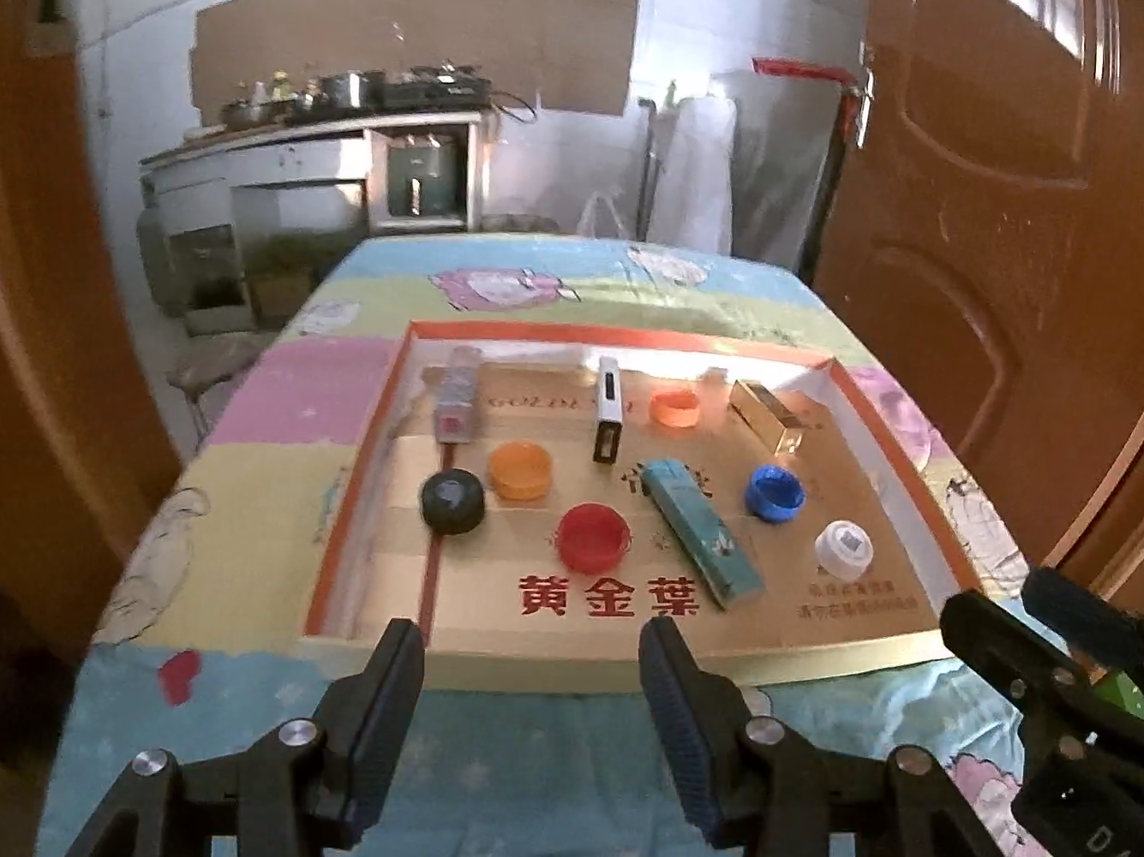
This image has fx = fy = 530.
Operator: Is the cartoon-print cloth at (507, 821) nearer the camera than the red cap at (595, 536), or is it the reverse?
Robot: The cartoon-print cloth.
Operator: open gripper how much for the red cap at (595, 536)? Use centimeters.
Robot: Approx. 3.1 centimeters.
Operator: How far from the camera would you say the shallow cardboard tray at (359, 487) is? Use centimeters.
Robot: Approx. 22.4 centimeters.
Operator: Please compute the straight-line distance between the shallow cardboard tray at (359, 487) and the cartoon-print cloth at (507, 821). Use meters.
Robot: Approx. 0.150 meters.
